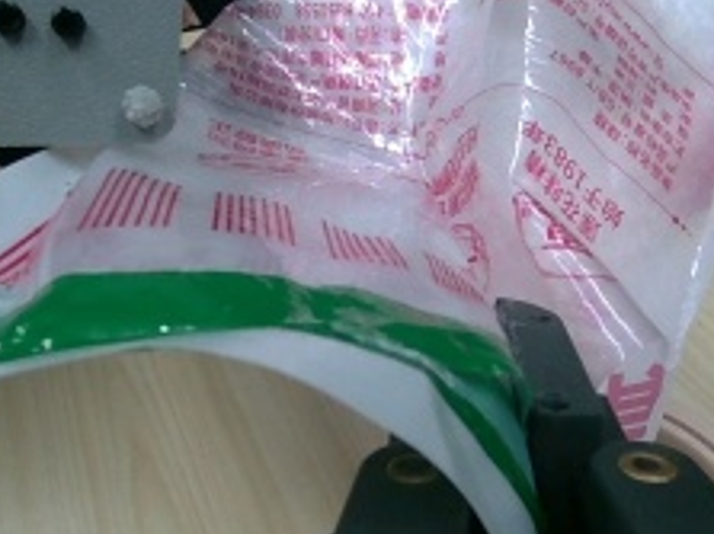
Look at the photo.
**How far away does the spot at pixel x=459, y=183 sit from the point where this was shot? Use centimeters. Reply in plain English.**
The spot at pixel x=459, y=183 has a depth from the camera of 13.1 cm.

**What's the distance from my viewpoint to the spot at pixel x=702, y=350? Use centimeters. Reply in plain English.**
Looking through the camera, the spot at pixel x=702, y=350 is about 27.5 cm away.

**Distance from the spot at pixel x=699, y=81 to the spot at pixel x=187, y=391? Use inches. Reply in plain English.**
The 3D distance between the spot at pixel x=187, y=391 and the spot at pixel x=699, y=81 comes to 8.3 in.

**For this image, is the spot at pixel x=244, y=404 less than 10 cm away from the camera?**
No.

